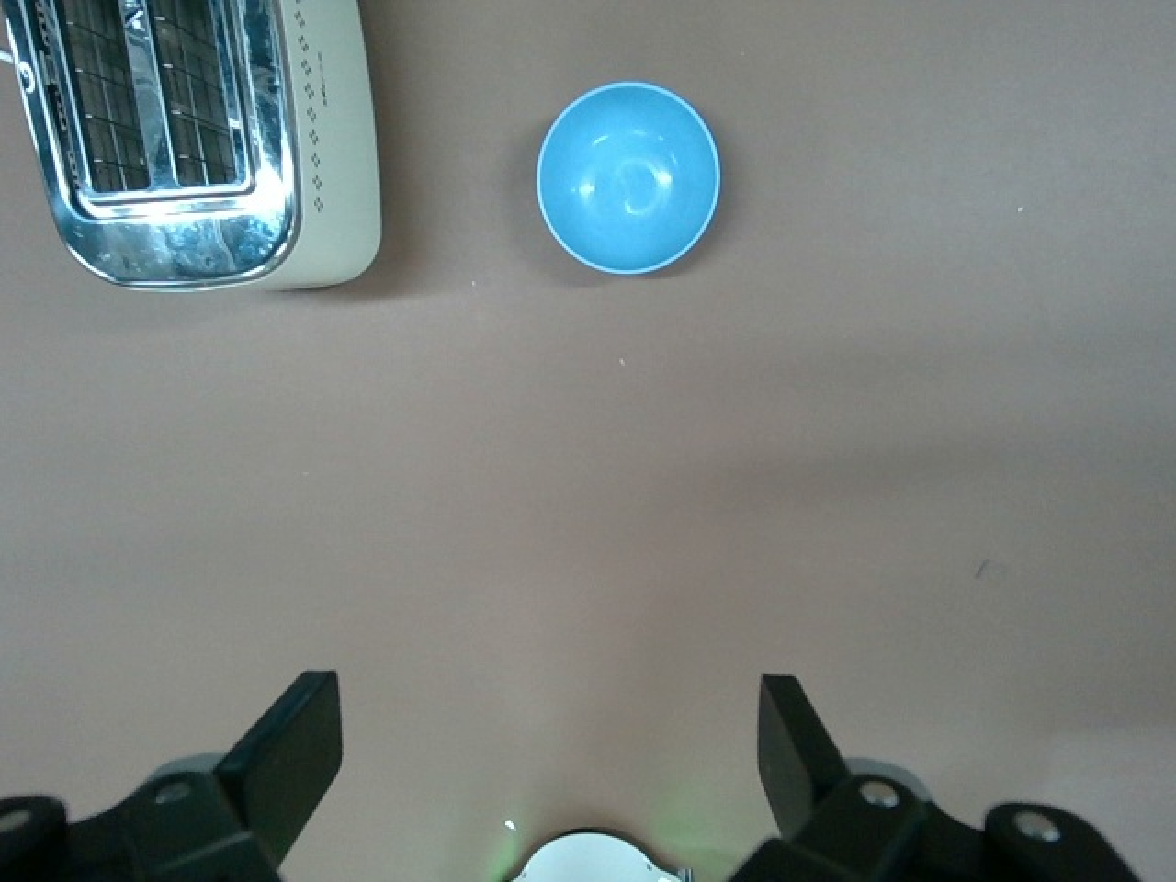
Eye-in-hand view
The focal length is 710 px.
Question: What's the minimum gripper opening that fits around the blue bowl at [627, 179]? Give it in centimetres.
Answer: 13.6

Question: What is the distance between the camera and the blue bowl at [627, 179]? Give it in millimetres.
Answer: 563

